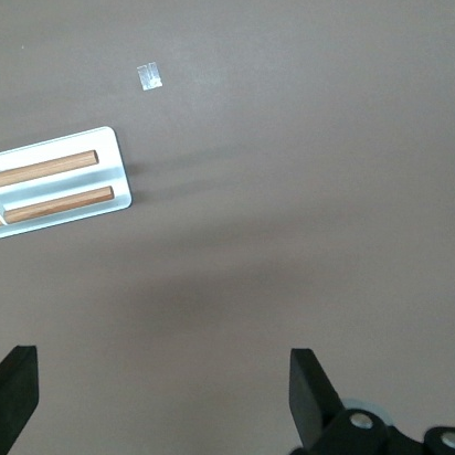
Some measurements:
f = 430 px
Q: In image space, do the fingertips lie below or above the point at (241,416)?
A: The fingertips appear above the point at (241,416) in the image.
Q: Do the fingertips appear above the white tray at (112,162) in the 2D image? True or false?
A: False.
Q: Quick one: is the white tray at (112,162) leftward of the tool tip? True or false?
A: True
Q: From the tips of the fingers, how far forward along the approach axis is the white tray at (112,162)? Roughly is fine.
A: Still 39 centimeters.
